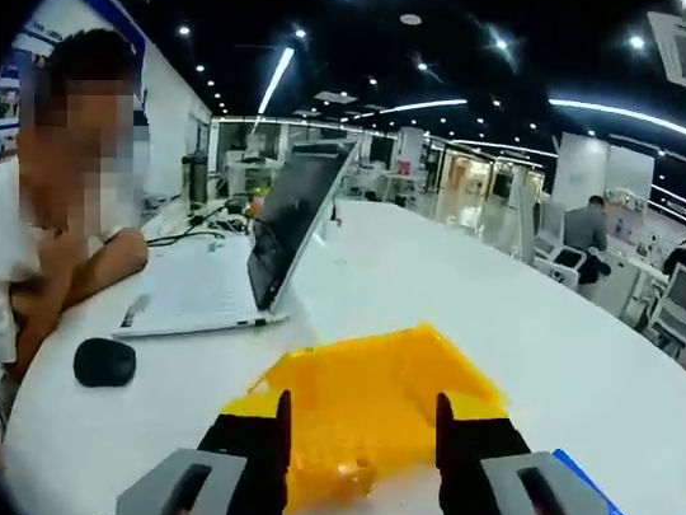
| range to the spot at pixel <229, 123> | 502.4 cm |
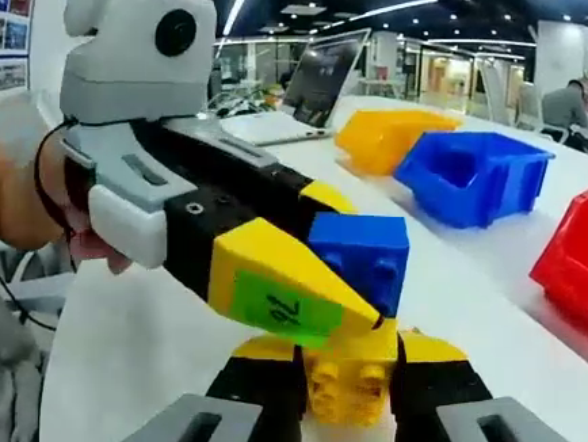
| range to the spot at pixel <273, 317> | 7.5 cm |
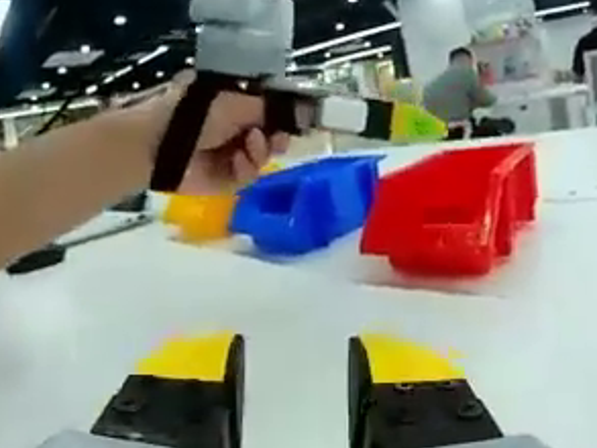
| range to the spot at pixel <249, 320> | 32.8 cm |
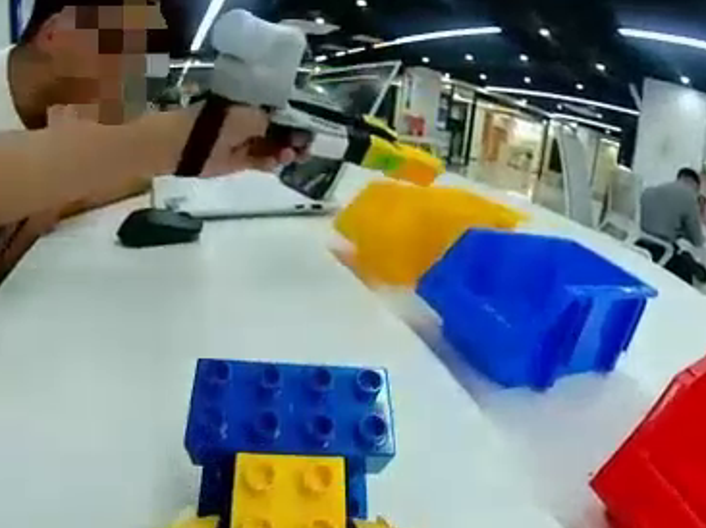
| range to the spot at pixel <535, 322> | 24.0 cm |
